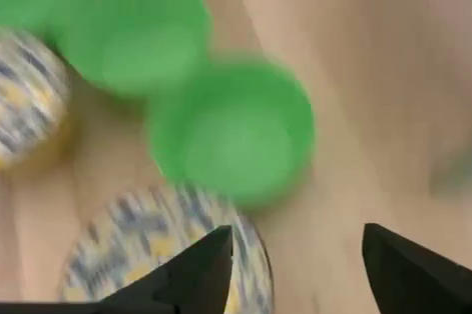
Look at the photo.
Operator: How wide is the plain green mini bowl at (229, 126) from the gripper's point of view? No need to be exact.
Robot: Close to 11 centimeters.
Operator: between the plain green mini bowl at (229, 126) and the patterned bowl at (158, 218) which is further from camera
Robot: The plain green mini bowl is further away.
